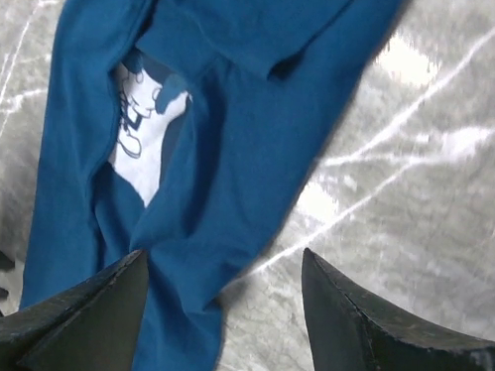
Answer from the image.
- left or right from the jaws to the blue cloth at [270, 52]: right
- forward distance from the gripper tips along the approach axis to the blue cloth at [270, 52] (inches): 4.5
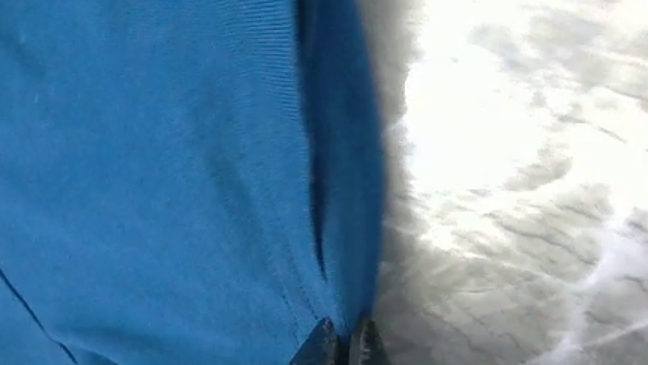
- left or right from the jaws to the blue cloth at [128, 144]: left
- forward distance from the gripper tips along the approach axis to the blue cloth at [128, 144] (inches): 1.8
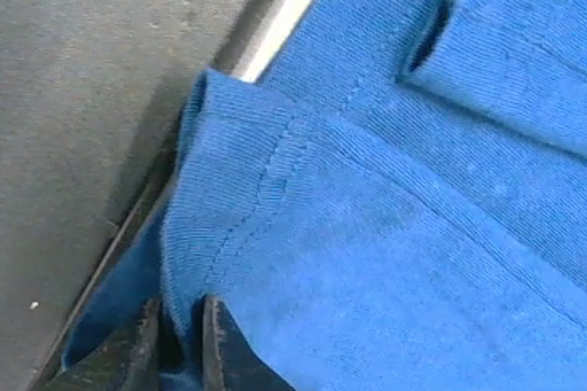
- left or right from the jaws to the blue cloth at [443, 218]: right
- forward distance from the gripper tips along the approach axis to the blue cloth at [443, 218] (inches): 0.5
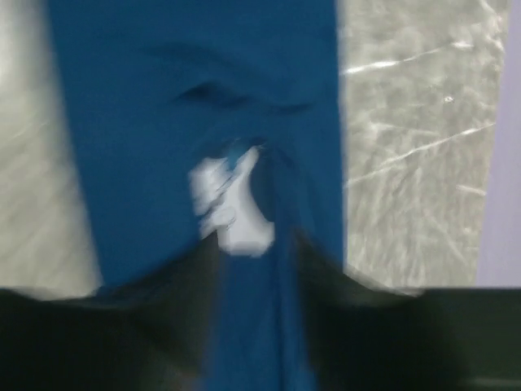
- left or right from the jaws to the blue cloth at [168, 81]: left
- forward distance from the gripper tips along the approach axis to the blue cloth at [168, 81] (inches): 5.0
